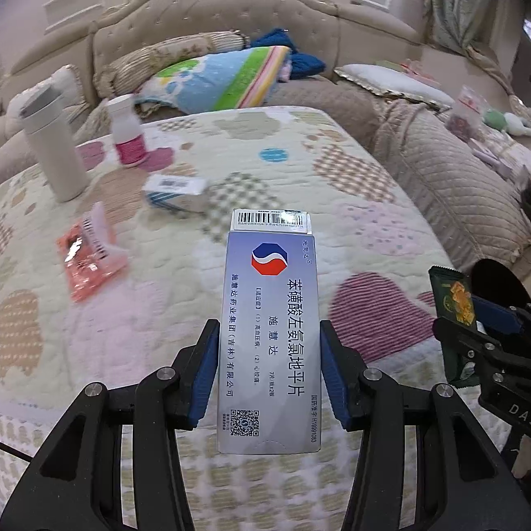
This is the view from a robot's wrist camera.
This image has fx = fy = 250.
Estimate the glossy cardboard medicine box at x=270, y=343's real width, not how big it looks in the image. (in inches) 1.7 inches
